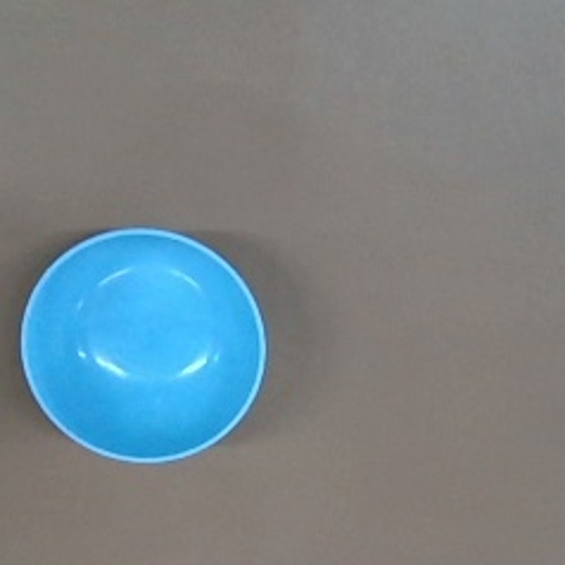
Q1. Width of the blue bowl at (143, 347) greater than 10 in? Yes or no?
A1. no

